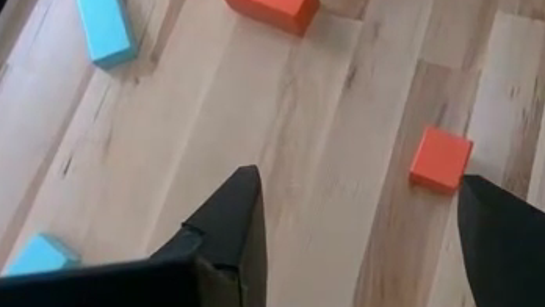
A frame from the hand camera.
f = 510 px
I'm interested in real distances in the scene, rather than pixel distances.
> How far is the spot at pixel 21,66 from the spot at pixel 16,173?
8.1 cm.
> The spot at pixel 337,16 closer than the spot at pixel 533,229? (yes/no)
No.
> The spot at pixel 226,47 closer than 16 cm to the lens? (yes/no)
No.
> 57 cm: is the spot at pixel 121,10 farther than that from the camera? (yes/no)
No.
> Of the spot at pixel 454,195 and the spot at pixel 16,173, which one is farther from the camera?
The spot at pixel 16,173.
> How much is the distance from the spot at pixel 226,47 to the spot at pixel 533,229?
31.3 cm.
